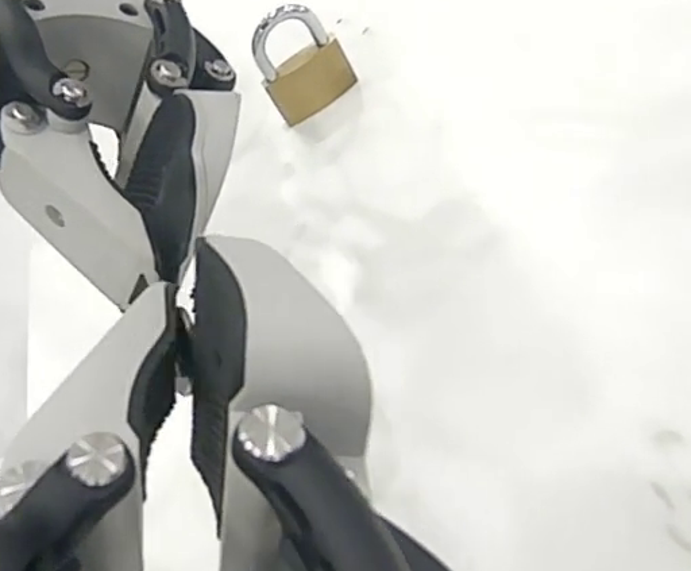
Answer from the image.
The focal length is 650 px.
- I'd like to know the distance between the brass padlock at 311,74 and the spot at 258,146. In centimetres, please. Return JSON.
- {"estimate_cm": 5.0}
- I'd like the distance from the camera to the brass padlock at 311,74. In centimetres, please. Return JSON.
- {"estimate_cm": 35.2}
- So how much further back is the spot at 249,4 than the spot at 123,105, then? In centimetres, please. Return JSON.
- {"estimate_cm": 27.9}
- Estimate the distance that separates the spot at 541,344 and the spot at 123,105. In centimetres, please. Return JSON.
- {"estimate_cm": 17.1}
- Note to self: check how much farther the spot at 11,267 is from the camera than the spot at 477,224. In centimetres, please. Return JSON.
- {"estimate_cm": 128.0}
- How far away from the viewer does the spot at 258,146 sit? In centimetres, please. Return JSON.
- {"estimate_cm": 37.5}
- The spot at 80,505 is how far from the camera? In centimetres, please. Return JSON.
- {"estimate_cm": 7.3}
